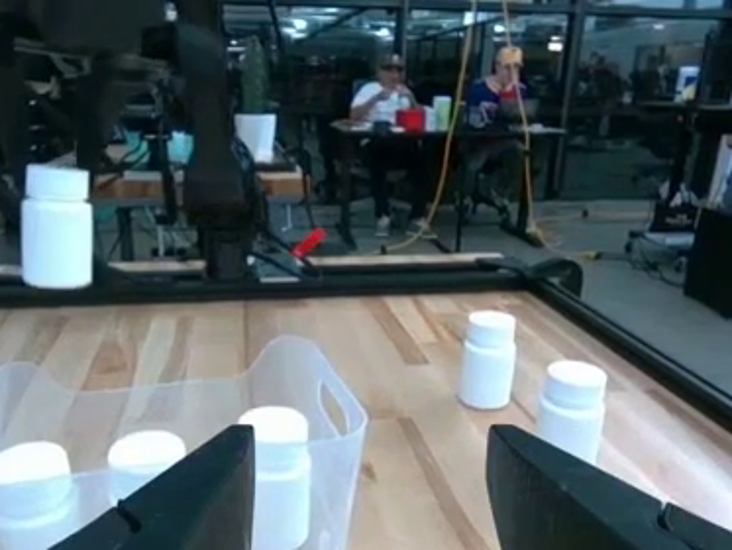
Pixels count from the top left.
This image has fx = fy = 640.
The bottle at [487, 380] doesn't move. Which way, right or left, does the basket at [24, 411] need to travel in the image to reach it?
right
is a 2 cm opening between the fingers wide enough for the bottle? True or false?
false
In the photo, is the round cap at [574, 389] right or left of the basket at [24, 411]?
right
